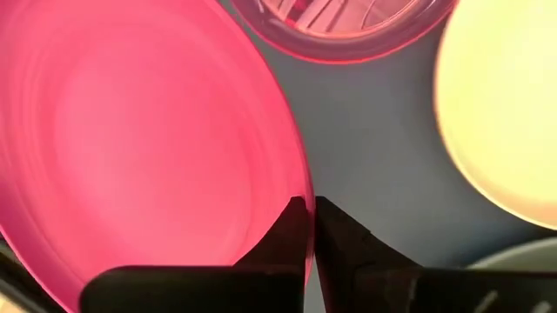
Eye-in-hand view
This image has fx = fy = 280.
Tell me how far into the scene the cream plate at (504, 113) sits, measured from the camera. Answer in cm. 17.5 cm
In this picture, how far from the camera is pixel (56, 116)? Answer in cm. 14.4 cm
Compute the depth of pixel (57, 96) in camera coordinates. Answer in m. 0.140 m
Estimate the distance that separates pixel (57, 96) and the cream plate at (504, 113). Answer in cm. 25.5 cm
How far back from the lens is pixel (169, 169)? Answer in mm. 134 mm
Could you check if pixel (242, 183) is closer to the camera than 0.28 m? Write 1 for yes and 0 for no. 1
